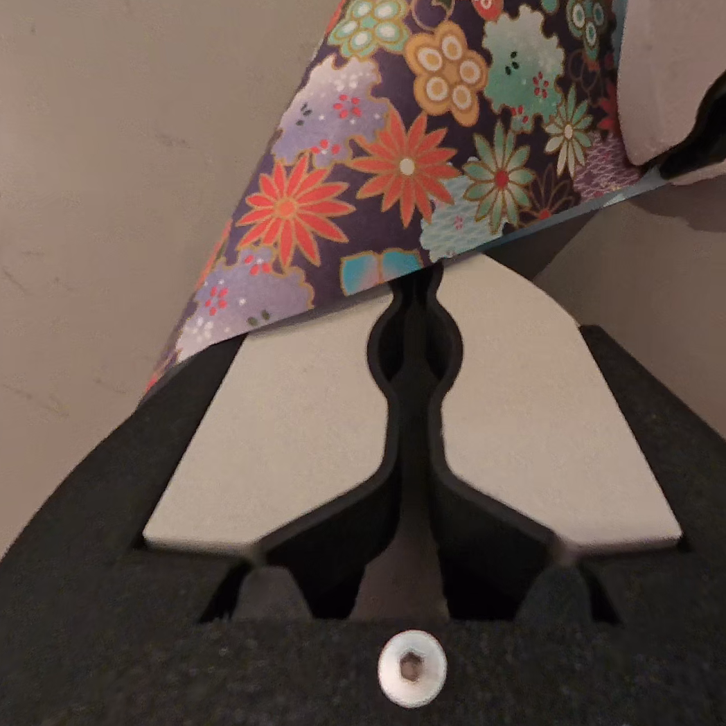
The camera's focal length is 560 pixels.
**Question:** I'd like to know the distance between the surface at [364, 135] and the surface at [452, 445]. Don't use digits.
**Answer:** Fifty-eight millimetres

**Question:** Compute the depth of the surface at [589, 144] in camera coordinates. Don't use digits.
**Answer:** One hundred twenty-one millimetres

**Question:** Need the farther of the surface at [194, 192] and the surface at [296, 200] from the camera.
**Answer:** The surface at [194, 192]

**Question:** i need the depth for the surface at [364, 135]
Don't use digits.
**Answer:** Ninety-seven millimetres

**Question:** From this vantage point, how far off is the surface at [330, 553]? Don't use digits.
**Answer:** Seventy-four millimetres

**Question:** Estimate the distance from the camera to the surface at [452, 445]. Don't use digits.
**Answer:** Seventy-six millimetres

